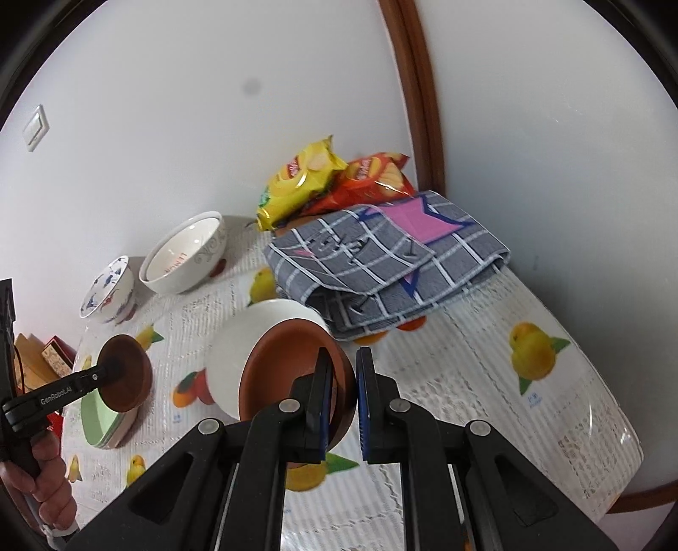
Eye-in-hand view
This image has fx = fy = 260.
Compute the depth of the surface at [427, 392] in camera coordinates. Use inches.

It's about 8.5 inches away.

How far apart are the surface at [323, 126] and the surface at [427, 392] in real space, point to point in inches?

Looks like 19.7 inches.

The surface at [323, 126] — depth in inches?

It's 18.0 inches away.

